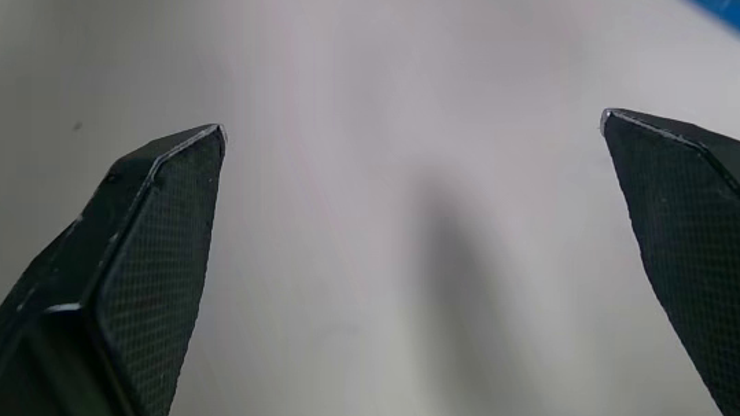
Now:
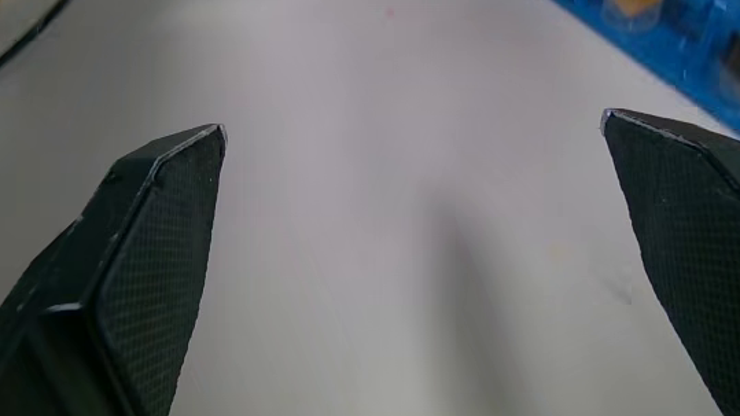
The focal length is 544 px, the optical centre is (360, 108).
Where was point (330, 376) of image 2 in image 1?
[340, 238]
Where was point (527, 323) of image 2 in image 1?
[519, 188]
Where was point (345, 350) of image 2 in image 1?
[353, 216]
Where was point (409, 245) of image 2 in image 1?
[410, 127]
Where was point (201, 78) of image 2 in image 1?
out of view
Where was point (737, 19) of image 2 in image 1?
out of view
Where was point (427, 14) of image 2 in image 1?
out of view
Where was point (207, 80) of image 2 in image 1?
out of view
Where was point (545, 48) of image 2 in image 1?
out of view
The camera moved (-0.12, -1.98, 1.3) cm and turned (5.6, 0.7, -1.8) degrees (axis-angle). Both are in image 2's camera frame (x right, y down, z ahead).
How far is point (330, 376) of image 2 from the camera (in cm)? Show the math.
Match in image 1: (340, 238)
Lens distortion: small
Corrected for the turn = (340, 238) rotated by (-5.6, -0.7, 1.8) degrees = (328, 295)
Disparity in y = 295 - 376 = -81 px
Pixels from centre = 295 - 108 = 187 px
Depth = (focal length × move down - pixels from centre × move ahead) / disparity = (544 × (-1.98) - 187 × 1.3) / (-81) = (-1077.12 - 243.1) / (-81) = -1320.22 / (-81) = 16.3 cm
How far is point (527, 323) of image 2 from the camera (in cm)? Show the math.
Match in image 1: (519, 188)
Lens distortion: small
Corrected for the turn = (519, 188) rotated by (-5.6, -0.7, 1.8) degrees = (511, 248)
Disparity in y = 248 - 323 = -75 px
Pixels from centre = 248 - 108 = 140 px
Depth = (focal length × move down - pixels from centre × move ahead) / disparity = (544 × (-1.98) - 140 × 1.3) / (-75) = (-1077.12 - 182) / (-75) = -1259.12 / (-75) = 16.8 cm
